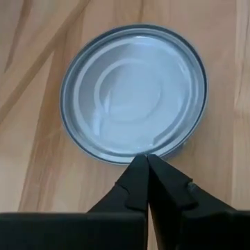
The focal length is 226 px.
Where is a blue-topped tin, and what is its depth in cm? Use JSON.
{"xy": [134, 94], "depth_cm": 12.7}
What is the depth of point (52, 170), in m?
0.165
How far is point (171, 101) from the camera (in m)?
0.122
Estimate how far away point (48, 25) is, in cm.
19.6
